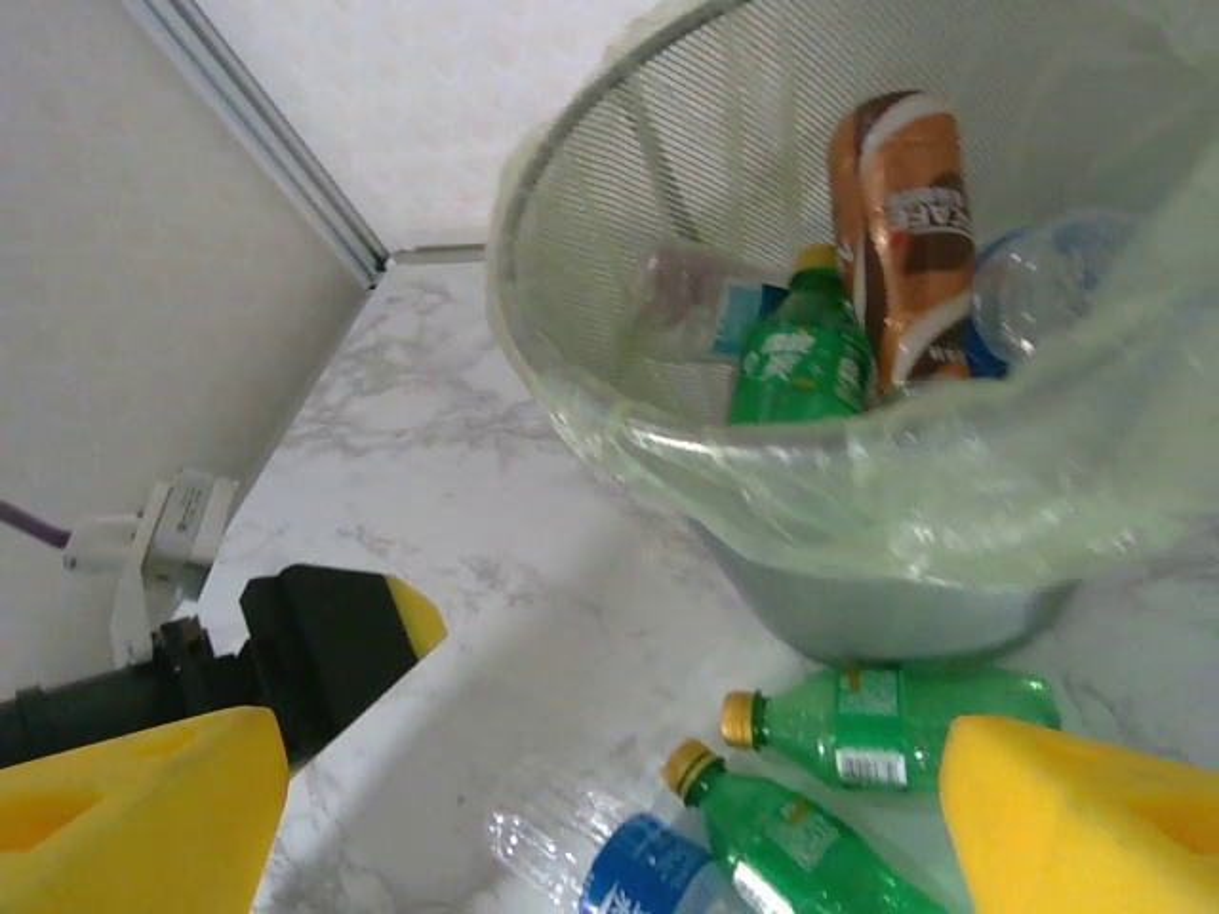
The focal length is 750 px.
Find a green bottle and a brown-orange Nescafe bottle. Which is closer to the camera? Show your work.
Green bottle: pixel (865, 728), depth ≈ 35.7 cm
Brown-orange Nescafe bottle: pixel (903, 233), depth ≈ 31.5 cm
Comparison: 31.5 < 35.7
Answer: brown-orange Nescafe bottle
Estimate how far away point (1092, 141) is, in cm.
30.6
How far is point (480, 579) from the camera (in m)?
0.569
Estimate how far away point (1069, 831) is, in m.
0.069
